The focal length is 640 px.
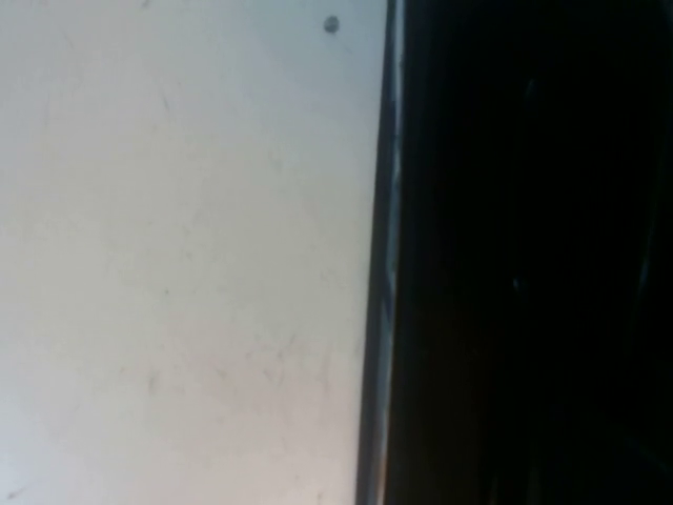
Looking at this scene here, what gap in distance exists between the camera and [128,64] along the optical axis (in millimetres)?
138

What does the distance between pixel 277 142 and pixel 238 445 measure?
72 mm

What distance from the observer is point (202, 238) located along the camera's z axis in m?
0.14

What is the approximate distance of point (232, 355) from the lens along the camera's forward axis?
0.15m

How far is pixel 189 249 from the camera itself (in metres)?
0.14

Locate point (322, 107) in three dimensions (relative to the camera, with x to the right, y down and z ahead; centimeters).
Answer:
(-0.3, -3.4, 13.8)

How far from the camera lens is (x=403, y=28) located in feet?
0.44

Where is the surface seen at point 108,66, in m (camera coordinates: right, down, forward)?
(-0.049, -0.043, 0.138)

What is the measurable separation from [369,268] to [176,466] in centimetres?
6.7

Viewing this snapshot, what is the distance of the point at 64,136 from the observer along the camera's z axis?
14.1 cm

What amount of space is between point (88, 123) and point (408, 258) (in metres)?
0.08

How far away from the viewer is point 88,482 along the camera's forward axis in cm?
15.6

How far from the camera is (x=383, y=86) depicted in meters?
0.14

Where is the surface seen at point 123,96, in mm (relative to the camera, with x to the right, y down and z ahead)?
(-46, -37, 139)

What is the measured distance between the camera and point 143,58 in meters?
0.14

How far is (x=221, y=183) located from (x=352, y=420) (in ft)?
0.21

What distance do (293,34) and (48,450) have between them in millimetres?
113
